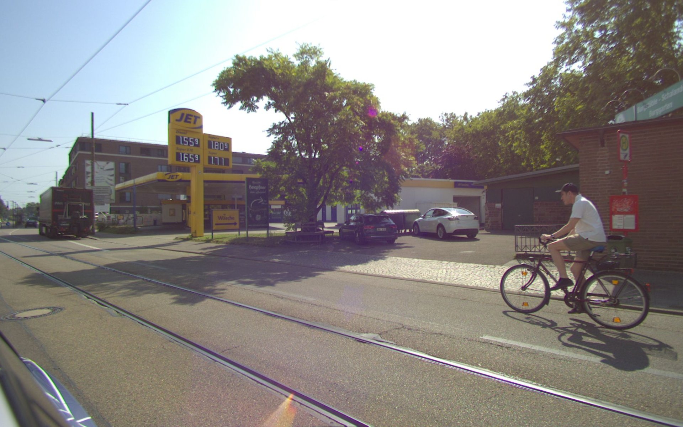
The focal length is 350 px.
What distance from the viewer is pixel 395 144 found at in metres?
16.3

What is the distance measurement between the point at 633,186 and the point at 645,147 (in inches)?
36.2

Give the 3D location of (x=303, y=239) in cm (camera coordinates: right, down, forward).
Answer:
(-157, 128, 1716)

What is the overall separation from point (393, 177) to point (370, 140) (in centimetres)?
336

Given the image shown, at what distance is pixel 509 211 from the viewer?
23.4 meters

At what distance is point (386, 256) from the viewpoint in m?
12.5

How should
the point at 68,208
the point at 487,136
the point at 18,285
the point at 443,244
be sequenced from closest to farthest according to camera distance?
1. the point at 18,285
2. the point at 443,244
3. the point at 68,208
4. the point at 487,136

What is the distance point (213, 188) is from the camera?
4209 centimetres

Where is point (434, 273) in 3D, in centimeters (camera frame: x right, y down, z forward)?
(254, 155, 917)

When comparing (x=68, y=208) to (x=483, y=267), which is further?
(x=68, y=208)

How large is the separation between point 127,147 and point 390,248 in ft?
258

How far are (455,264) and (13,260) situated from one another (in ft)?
54.0

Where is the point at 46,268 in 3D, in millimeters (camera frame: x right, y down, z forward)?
(-9198, 1719, 11251)

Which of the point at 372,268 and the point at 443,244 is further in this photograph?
the point at 443,244

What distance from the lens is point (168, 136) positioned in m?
21.8

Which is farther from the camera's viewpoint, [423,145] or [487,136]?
[487,136]

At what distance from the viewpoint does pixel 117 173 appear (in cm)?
7458

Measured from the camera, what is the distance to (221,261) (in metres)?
12.6

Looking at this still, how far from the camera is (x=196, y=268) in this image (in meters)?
10.6

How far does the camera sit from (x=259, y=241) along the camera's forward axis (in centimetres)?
1881

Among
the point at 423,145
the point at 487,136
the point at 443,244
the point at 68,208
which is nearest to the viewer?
the point at 443,244

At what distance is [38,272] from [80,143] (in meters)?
75.6

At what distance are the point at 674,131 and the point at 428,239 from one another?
457 inches
